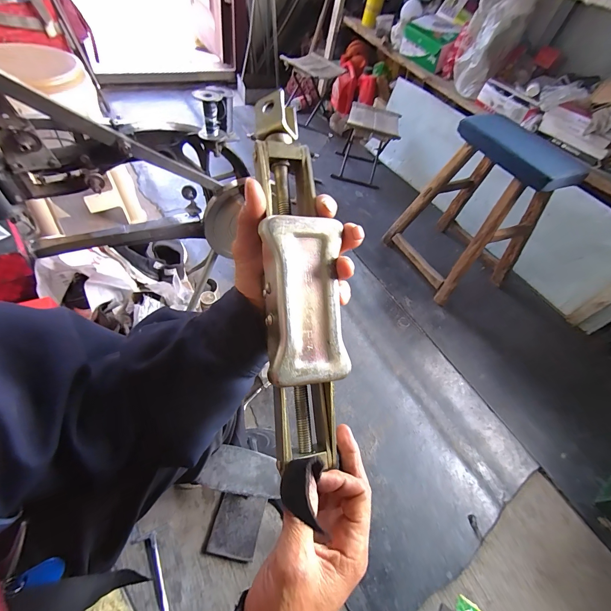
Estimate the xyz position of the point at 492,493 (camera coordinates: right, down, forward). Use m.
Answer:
(0.463, 0.469, 0.760)

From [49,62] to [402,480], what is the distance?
1.446 metres

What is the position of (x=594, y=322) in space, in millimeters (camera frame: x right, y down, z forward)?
(961, 60, 1047)

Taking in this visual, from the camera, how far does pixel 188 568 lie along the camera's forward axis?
58.5 cm

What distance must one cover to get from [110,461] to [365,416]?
678mm

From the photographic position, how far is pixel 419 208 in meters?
1.085

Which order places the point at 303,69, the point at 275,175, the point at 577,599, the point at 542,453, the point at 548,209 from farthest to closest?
the point at 303,69, the point at 548,209, the point at 542,453, the point at 577,599, the point at 275,175

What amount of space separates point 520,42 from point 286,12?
1.110m

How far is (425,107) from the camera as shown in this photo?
1.320 m

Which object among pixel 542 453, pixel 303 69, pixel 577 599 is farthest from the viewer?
pixel 303 69

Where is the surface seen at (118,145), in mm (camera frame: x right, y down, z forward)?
(-232, -198, 389)

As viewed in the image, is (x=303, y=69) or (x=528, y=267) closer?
(x=528, y=267)

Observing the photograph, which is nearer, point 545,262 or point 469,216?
point 545,262

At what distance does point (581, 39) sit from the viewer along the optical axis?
3.383ft

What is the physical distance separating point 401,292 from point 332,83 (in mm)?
1119

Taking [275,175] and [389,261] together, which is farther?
[389,261]

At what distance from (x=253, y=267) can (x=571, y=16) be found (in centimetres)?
143.8

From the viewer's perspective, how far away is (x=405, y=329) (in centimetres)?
100.8

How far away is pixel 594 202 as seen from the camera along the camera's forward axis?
37.76 inches

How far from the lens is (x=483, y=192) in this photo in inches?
48.34

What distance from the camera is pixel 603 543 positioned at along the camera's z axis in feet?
2.391

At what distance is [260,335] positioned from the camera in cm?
28.3

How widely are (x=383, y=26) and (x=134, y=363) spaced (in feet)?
5.651
